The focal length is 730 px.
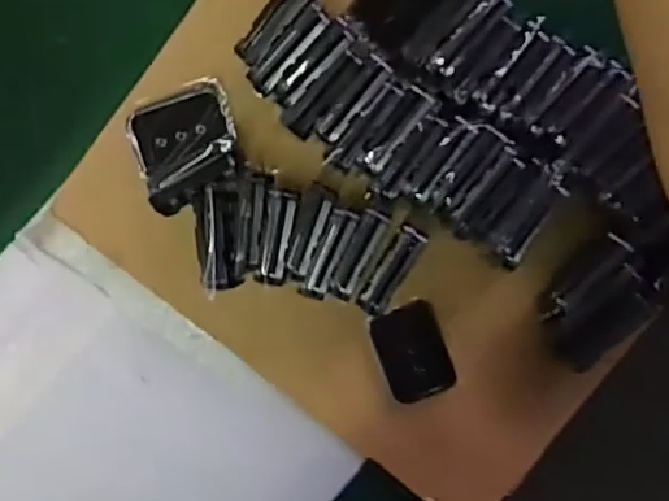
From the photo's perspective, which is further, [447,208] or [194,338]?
[194,338]

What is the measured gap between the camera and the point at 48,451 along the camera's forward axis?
68.1cm

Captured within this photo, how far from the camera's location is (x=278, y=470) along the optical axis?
68.4 centimetres

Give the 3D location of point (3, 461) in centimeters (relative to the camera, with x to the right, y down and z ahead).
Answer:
(-32.0, 20.4, 67.8)

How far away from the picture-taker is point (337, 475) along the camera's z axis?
0.68 m

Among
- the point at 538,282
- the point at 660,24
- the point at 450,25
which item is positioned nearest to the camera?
the point at 660,24

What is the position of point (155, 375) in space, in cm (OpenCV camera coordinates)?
(-17.0, 11.9, 67.8)

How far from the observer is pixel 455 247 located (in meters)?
0.67

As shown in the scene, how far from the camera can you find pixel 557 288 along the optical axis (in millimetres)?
651

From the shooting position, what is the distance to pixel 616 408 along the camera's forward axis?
0.75m

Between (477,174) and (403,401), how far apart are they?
0.22 metres

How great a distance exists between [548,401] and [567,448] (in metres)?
0.18

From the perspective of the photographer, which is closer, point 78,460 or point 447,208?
point 447,208

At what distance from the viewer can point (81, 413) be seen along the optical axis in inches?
26.79

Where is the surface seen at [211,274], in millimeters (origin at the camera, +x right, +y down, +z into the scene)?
(-104, 20, 605)

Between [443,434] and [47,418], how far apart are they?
1.234 ft

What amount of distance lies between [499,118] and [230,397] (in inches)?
13.60

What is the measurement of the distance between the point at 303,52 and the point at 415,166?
0.13 metres

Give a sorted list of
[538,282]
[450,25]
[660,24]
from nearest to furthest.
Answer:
[660,24], [450,25], [538,282]

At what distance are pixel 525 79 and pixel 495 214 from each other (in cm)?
10.9

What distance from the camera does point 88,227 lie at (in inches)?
26.11

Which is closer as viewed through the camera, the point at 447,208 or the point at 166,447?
the point at 447,208

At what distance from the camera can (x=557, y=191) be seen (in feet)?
2.02
